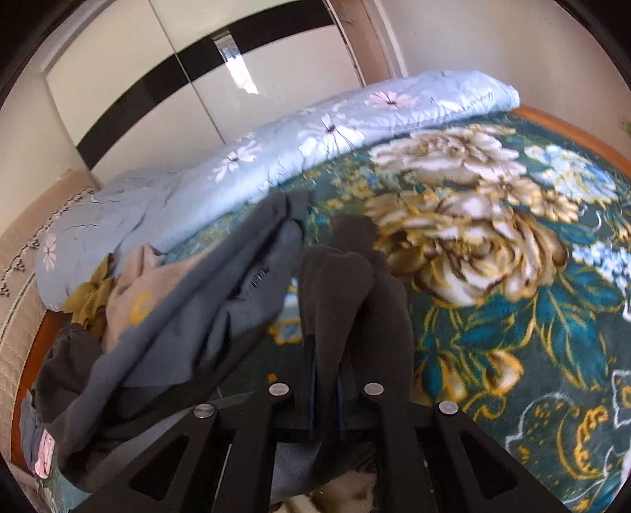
The distance between the camera and point 230,108 comes out to 123.5 centimeters.
Between point 286,391 and point 275,272, the more distant from the lens is point 275,272.
Between point 371,100 and point 189,117, the object deeper in the scene is point 189,117.
In this photo, of point 442,255 and point 509,168, the one closer to the camera is point 442,255.
